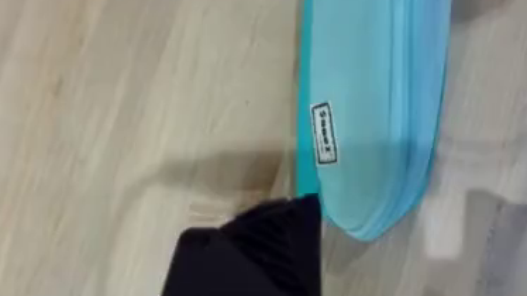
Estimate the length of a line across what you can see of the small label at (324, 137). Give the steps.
Physical size ~ 3.3 cm
Opposite edges: (321, 103), (327, 163)
Apparent size = sqrt((327 - 321)**2 + (163 - 103)**2) = 60 px
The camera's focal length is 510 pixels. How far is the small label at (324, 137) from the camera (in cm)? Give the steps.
Distance = focal length * physical size / apparent size = 510 * 3.3 / 60 = 28.1 cm
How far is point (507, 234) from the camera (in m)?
0.320
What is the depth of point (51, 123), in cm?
31.7
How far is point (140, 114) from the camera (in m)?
0.319
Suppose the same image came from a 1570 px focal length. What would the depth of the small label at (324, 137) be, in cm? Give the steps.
Distance = focal length * physical size / apparent size = 1570 * 3.3 / 60 = 86.3 cm
